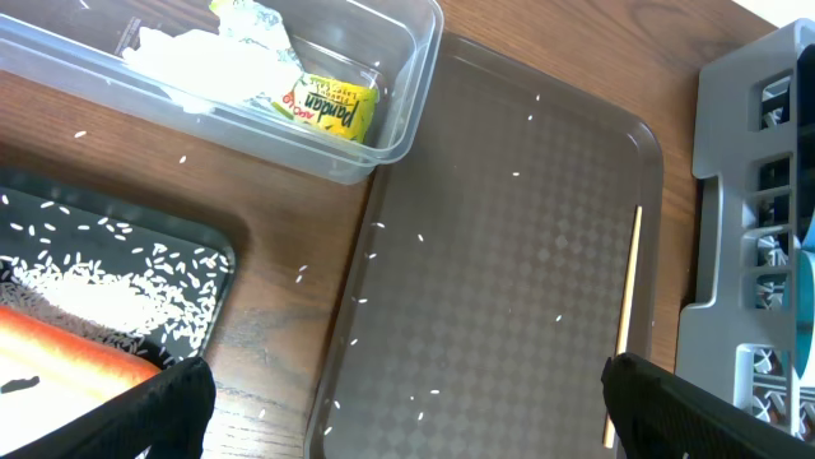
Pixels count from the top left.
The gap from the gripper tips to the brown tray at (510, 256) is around thirty centimetres.
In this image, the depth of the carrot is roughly twenty-five centimetres.
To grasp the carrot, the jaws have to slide left.
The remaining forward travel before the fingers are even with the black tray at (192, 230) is twenty centimetres.
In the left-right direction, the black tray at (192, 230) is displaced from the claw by sixteen centimetres left.
